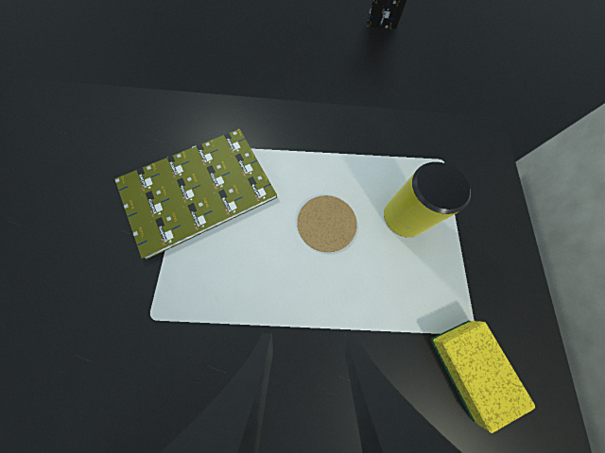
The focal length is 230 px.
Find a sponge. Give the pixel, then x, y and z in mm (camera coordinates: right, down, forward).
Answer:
[482, 375], at (226, 187, 293)

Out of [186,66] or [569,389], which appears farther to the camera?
[186,66]

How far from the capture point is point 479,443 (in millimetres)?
297

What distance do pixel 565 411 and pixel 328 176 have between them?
46.6 centimetres

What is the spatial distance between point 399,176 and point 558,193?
1.289 ft

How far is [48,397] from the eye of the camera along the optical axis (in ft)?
0.98

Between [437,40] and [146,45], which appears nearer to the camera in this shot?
[146,45]

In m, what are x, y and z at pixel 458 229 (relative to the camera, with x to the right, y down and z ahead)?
(0.263, 0.006, 0.392)

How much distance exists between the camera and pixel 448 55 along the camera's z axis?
1624mm

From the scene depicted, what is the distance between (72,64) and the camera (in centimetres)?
149.5

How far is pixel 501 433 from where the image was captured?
30.1 centimetres

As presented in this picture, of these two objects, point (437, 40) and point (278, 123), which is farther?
point (437, 40)

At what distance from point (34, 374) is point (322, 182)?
0.49 meters

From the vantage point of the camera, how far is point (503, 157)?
1.453 feet

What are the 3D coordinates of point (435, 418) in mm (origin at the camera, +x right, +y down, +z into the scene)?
(173, 251, 304)

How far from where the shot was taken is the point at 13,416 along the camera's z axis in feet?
0.96

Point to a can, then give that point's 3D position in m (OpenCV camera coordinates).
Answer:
(427, 199), at (0.153, -0.033, 0.284)

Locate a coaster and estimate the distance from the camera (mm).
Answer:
[326, 224], 383 mm

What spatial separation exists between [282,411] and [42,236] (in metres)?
0.45

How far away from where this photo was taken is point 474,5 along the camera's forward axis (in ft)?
5.96

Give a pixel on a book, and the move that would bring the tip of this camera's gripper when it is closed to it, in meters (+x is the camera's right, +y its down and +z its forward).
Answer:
[193, 192], offset (-0.184, -0.112, 0.273)
